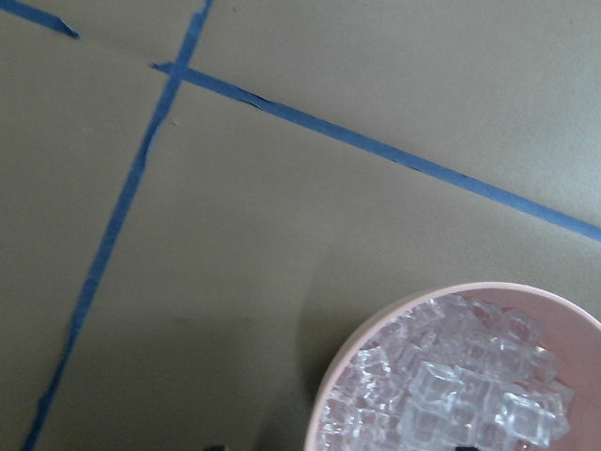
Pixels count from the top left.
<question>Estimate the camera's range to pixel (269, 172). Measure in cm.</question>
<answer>32.4 cm</answer>
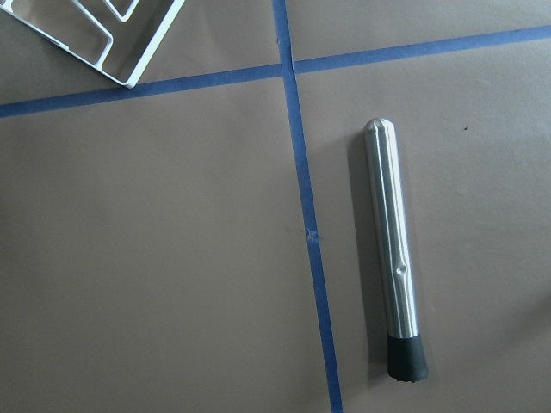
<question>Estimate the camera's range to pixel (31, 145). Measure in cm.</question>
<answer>31.1 cm</answer>
